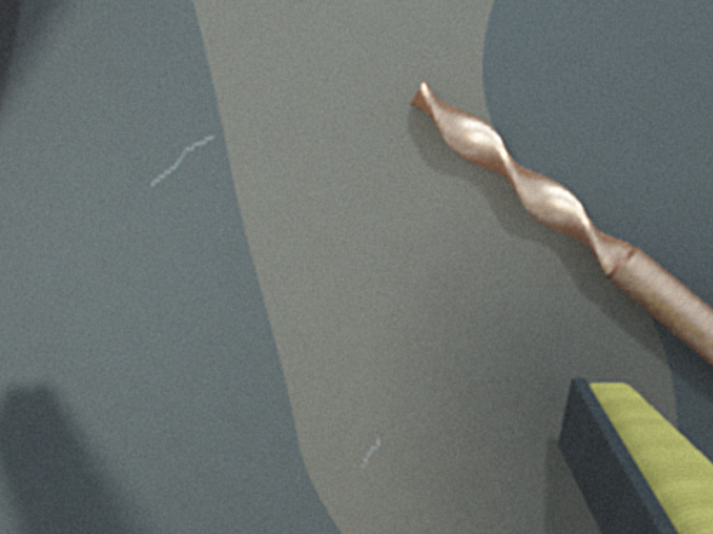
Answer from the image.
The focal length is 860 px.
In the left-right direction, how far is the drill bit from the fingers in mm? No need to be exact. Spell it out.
right: forty millimetres
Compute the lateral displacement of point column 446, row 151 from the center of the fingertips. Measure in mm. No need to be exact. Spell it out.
right: twenty-two millimetres
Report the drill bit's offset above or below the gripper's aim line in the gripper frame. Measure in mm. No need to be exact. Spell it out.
up: fourteen millimetres
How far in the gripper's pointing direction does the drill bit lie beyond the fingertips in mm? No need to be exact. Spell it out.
eight millimetres
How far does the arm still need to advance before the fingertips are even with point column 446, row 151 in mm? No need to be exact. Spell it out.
twenty millimetres
